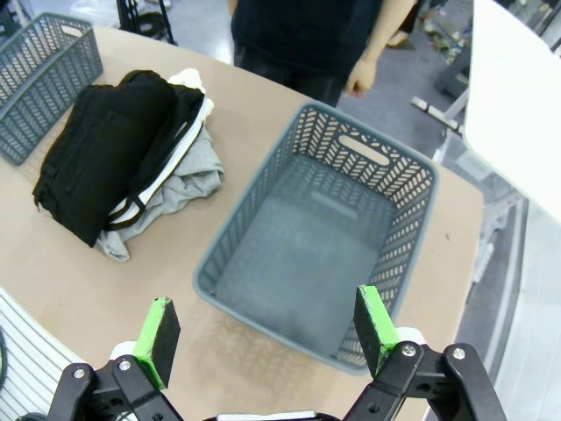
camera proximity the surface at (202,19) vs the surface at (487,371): The surface at (487,371).
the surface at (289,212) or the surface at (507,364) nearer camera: The surface at (289,212).
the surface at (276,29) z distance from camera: 615 mm.
